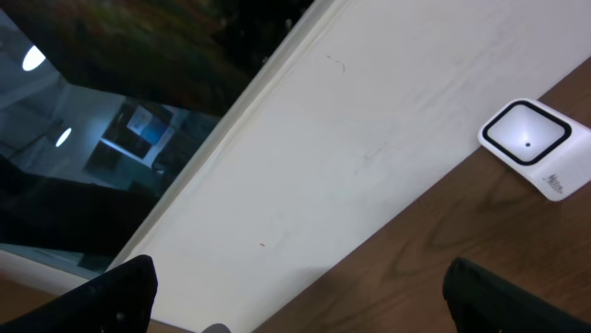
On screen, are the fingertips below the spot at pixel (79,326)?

no

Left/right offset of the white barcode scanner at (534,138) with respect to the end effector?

right 312 mm

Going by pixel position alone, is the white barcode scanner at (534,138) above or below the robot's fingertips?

above

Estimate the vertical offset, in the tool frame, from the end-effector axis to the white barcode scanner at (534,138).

down 66 mm

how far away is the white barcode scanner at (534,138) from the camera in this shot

391 mm

